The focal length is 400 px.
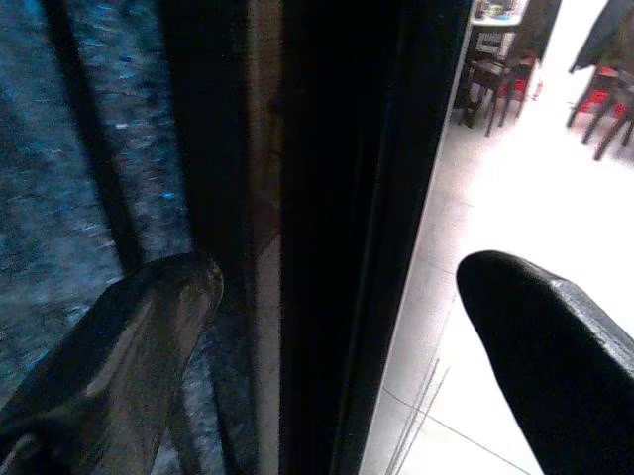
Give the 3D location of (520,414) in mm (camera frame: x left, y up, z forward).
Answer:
(-39, -35, 77)

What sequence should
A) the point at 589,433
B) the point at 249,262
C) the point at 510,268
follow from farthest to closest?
the point at 249,262
the point at 510,268
the point at 589,433

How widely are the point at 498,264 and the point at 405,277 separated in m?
0.05

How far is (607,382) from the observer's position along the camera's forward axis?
5.8 cm

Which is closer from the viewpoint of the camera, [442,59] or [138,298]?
[138,298]

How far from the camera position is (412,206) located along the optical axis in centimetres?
12.1

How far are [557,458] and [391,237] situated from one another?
0.238 feet

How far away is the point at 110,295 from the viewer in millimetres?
70

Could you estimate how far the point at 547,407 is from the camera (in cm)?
7.0

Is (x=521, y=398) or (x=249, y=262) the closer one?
(x=521, y=398)

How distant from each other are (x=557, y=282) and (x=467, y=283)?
1.16 inches

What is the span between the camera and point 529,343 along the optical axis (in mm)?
75

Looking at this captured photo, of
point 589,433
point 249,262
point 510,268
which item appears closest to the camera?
point 589,433

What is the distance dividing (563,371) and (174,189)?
102mm

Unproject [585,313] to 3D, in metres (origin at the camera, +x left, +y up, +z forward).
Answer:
(-0.044, -0.013, 0.065)

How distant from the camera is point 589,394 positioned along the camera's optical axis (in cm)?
6.1

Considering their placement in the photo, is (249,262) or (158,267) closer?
(158,267)

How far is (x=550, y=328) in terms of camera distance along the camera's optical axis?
0.07 metres

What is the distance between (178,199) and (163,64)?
0.125 ft

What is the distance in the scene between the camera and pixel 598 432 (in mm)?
59

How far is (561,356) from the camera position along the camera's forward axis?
0.07 meters

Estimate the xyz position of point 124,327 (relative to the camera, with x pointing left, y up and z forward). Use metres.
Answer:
(0.031, -0.015, 0.062)

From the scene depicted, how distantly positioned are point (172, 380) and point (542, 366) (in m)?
0.07
